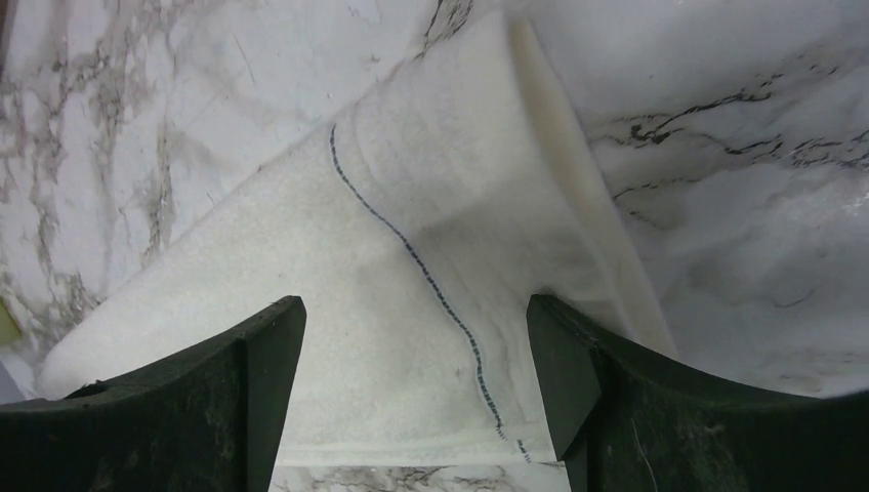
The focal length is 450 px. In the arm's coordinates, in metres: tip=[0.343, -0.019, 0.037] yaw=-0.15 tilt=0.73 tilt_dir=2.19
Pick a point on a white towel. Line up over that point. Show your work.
White towel: at (408, 222)
Going straight down, the gripper lands at: (448, 280)
Offset right in the image ≈ -0.015 m
Offset up in the image ≈ 0.021 m
Image right, in the arm's axes = (cos(yaw), sin(yaw)) = (cos(-0.15), sin(-0.15)) = (0.989, -0.149)
Image up, in the arm's axes = (-sin(yaw), cos(yaw)) = (0.149, 0.989)
Move = offset right × image right + offset up × image up = -0.015 × (0.989, -0.149) + 0.021 × (0.149, 0.989) = (-0.012, 0.023) m
Target = tip + move = (0.343, -0.019) + (-0.012, 0.023) = (0.331, 0.004) m
Length of the move = √((-0.012)² + 0.023²) = 0.026 m
Lined up before moving (within 0.02 m)? 0.026 ≥ 0.02, so no
